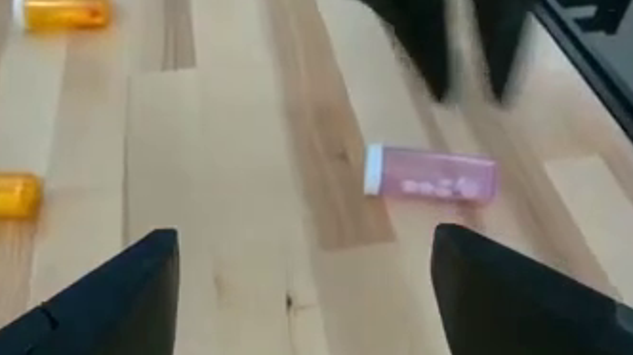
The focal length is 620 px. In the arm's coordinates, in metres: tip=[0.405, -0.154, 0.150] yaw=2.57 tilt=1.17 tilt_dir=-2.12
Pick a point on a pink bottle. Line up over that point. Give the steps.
Pink bottle: at (405, 172)
Spot straight below the gripper: below the image
Offset right in the image: about 0.062 m
Offset up in the image: about 0.150 m
Image right, in the arm's axes = (cos(yaw), sin(yaw)) = (cos(2.57), sin(2.57)) = (-0.841, 0.541)
Image up, in the arm's axes = (-sin(yaw), cos(yaw)) = (-0.541, -0.841)
Move = offset right * image right + offset up * image up = 0.062 * (-0.841, 0.541) + 0.150 * (-0.541, -0.841) = (-0.133, -0.093) m
New position = tip + move = (0.405, -0.154) + (-0.133, -0.093) = (0.272, -0.247) m
Distance to move = sqrt((-0.133)^2 + (-0.093)^2) = 0.162 m
Lined up before moving (within 0.02 m)? 0.162 >= 0.02, so no
